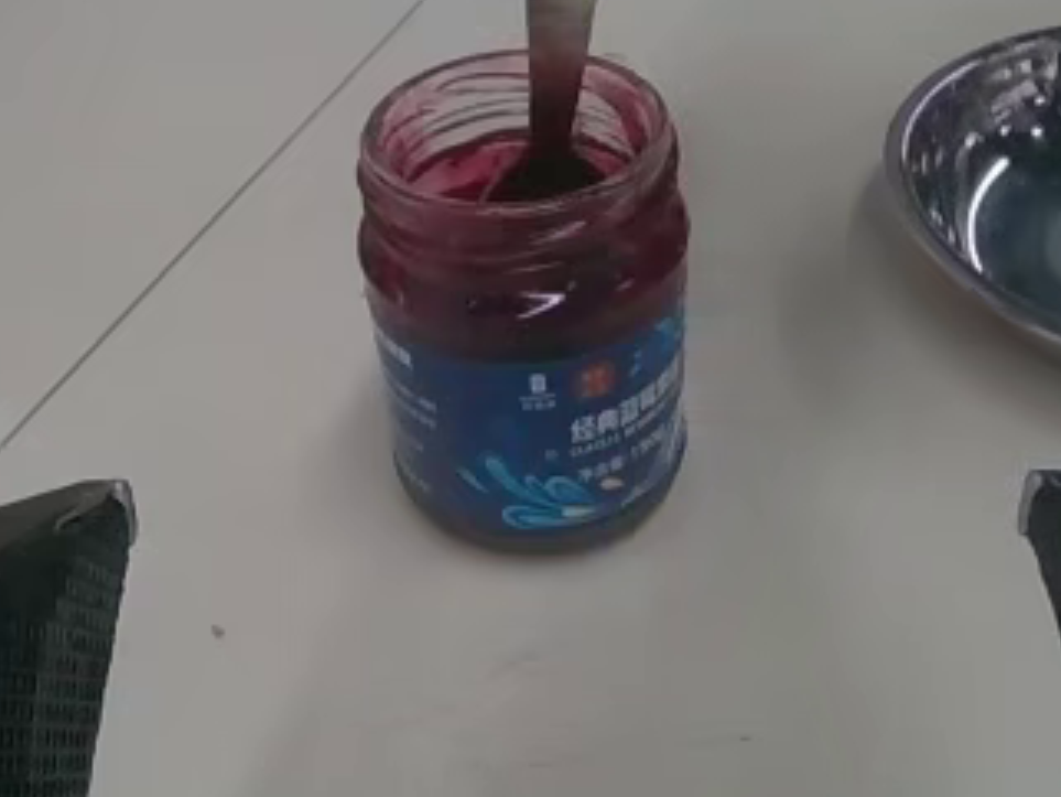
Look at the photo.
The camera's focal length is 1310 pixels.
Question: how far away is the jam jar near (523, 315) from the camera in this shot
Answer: roughly 21.5 cm

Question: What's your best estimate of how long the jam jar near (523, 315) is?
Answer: roughly 9.2 cm

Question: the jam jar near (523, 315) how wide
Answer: roughly 5.3 cm

